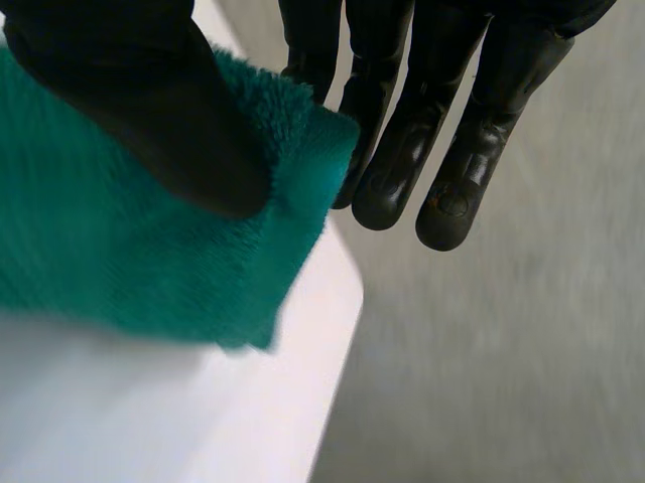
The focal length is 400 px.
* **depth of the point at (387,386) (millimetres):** 799
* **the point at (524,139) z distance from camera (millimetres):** 566
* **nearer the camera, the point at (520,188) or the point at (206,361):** point at (206,361)
